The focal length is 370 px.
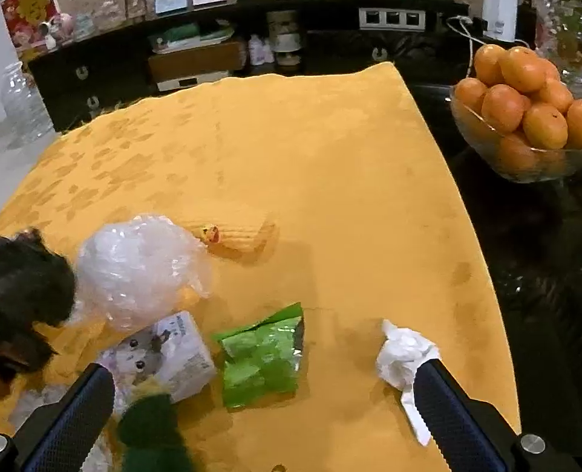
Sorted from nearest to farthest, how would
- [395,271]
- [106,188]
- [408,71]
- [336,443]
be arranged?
[336,443] → [395,271] → [106,188] → [408,71]

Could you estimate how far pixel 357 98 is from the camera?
510 mm

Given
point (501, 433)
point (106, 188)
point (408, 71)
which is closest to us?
point (501, 433)

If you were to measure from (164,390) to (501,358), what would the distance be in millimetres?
206

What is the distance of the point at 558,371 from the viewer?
204mm

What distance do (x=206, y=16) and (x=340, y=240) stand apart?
46.78 inches

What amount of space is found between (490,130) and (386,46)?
0.990m

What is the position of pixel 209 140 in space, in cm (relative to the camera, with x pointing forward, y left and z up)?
(45.3, 10.1, 12.1)

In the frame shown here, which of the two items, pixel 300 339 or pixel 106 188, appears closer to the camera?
pixel 300 339

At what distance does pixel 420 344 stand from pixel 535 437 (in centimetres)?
15.0

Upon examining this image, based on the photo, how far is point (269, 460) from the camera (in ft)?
0.606

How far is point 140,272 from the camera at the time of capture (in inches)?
8.46

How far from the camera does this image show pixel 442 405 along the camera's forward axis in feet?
0.293

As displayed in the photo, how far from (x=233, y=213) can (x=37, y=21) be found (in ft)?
6.292

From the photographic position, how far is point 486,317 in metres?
0.225

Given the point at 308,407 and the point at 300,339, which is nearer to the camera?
the point at 308,407

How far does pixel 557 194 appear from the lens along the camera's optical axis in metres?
0.345

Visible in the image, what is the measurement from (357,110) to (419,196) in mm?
198

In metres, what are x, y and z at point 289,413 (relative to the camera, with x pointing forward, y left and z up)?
(0.206, 0.000, -0.106)

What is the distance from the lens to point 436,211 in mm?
318

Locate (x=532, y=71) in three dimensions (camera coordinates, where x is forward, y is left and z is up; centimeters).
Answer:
(28.0, -23.4, 16.3)

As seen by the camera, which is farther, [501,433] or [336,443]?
[336,443]

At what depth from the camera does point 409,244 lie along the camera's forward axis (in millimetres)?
296
